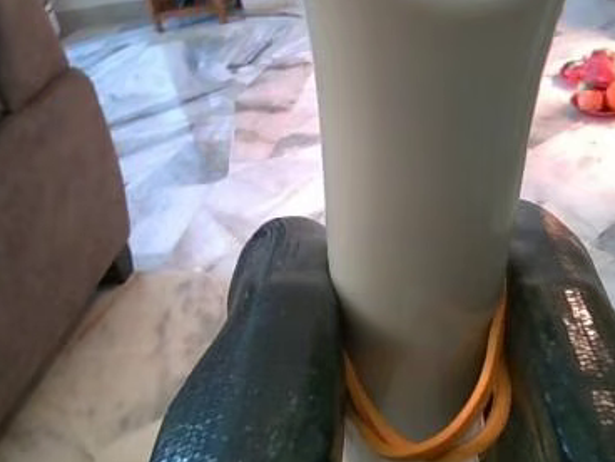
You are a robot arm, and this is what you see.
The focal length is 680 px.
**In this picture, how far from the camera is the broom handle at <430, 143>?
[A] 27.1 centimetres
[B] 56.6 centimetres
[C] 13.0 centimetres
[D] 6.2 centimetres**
D

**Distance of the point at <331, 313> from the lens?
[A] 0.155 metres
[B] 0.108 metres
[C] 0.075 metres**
C

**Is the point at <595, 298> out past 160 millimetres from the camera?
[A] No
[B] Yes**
A

